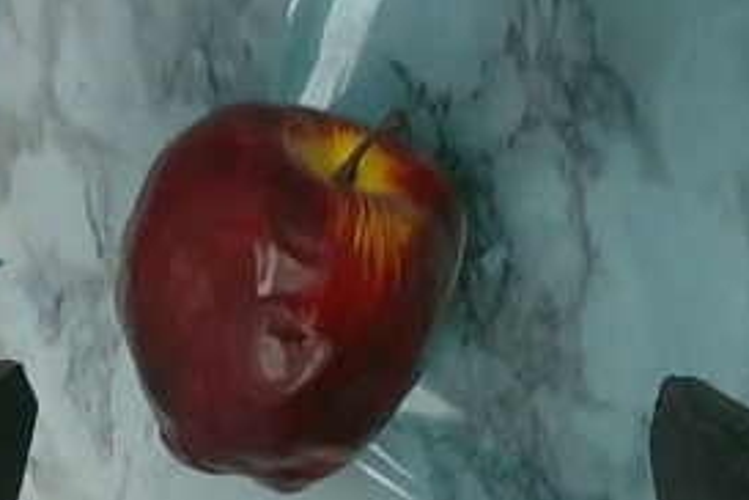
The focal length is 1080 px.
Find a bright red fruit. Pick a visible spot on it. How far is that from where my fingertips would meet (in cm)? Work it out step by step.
Where the fingertips would meet: at (329, 407), depth ≈ 14.9 cm
Bright red fruit: at (292, 237), depth ≈ 21.1 cm
Ahead = object depth - fingertip depth = 21.1 - 14.9 = 6.2 cm
Right of the fingertips ≈ -1.0 cm
Down from the fingertips ≈ -2.5 cm
Total distance = sqrt(ahead^2 + right^2 + down^2) = sqrt(6.2^2 + (-1.0)^2 + (-2.5)^2) = 6.8 cm
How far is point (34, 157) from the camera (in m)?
0.32
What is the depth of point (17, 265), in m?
0.33
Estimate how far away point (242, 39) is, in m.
0.28
